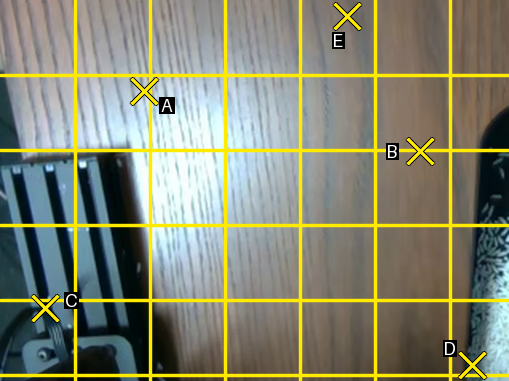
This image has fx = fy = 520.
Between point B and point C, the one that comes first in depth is point B.
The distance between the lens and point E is 28.3cm.
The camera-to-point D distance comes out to 30.0cm.
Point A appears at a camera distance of 32.1cm.
